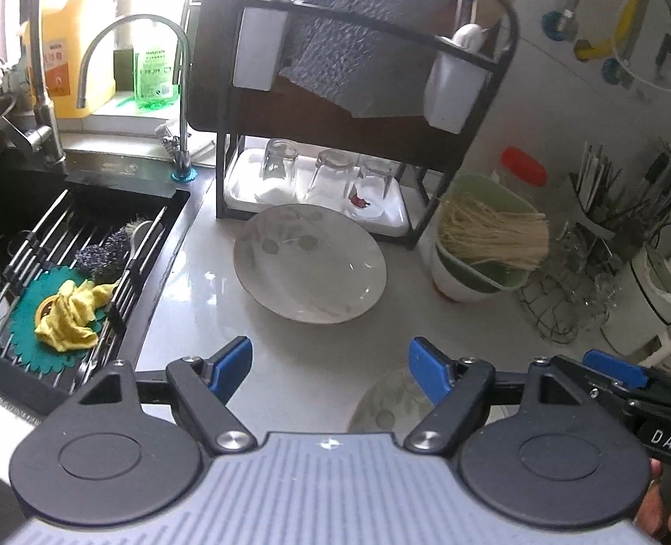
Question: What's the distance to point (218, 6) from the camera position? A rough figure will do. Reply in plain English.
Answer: Looking through the camera, point (218, 6) is about 10 inches away.

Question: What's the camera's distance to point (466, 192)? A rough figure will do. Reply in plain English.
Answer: From where the picture was taken, point (466, 192) is about 16 inches away.

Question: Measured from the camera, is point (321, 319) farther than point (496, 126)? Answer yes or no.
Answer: No.

